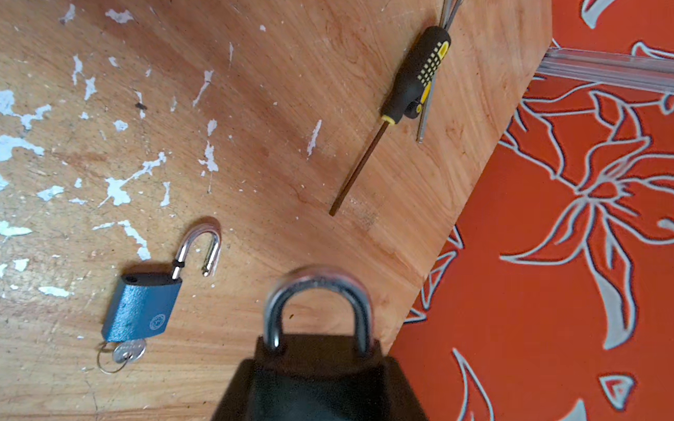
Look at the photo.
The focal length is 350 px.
Need to know the nearer one: the dark padlock at (315, 408) or the blue padlock at (141, 313).
(A) the dark padlock
(B) the blue padlock
Answer:
A
Which is at less depth: the point at (28, 405) or the point at (404, 341)?
(A) the point at (404, 341)
(B) the point at (28, 405)
Answer:
B
depth of the point at (241, 165)
(A) 24.0 cm
(B) 5.2 cm
(C) 11.1 cm
Answer:
A
What's the camera depth reading for the point at (54, 339)?
(A) 9.4 cm
(B) 19.3 cm
(C) 13.5 cm
(D) 27.7 cm
Answer:
B
What's nearer the camera in this picture, the point at (465, 126) or the point at (544, 45)?
(A) the point at (544, 45)
(B) the point at (465, 126)
Answer:
B
